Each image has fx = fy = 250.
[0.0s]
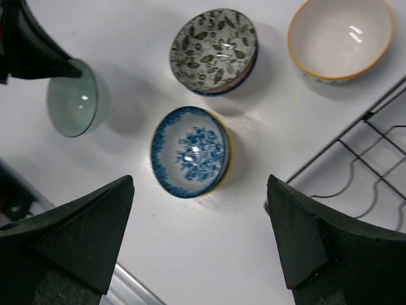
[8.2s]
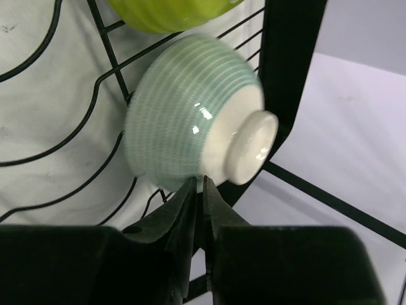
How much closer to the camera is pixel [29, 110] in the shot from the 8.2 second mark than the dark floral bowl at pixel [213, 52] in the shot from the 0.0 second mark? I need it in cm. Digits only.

25.1

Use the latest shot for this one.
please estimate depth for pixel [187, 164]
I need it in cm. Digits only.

13.6

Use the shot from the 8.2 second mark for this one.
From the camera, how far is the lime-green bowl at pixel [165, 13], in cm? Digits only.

9.8

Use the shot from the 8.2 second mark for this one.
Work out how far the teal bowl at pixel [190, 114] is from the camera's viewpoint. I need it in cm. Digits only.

12.7

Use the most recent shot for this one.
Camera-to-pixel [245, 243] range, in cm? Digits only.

3.3

